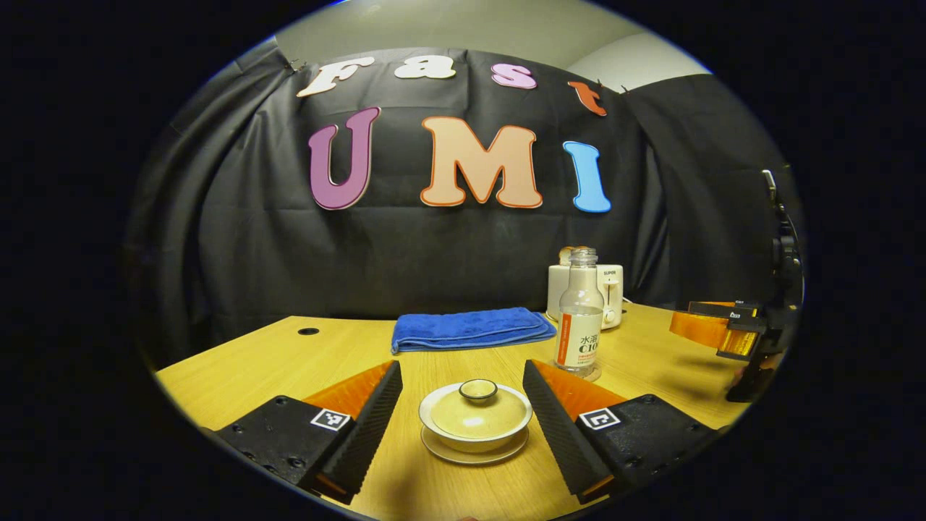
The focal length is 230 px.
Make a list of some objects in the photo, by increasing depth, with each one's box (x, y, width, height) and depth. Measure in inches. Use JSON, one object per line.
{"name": "white lidded bowl", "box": [419, 379, 113, 74], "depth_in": 4.6}
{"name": "clear bottle", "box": [554, 247, 50, 130], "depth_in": 9.4}
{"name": "white toaster", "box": [546, 264, 78, 65], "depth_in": 15.4}
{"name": "blue towel", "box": [391, 308, 165, 47], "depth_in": 18.0}
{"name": "colorful letter", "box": [308, 107, 73, 103], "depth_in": 20.4}
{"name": "colorful letter", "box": [420, 117, 123, 91], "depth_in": 21.4}
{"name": "colorful letter", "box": [563, 141, 48, 72], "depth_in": 24.2}

